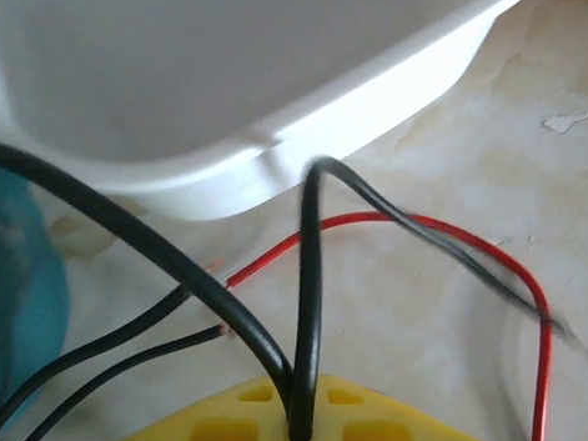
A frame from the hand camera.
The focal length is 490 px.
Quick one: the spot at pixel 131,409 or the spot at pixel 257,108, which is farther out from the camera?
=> the spot at pixel 257,108
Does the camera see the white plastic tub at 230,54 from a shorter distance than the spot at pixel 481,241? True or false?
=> false
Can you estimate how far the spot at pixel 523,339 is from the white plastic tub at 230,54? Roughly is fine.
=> 14 centimetres
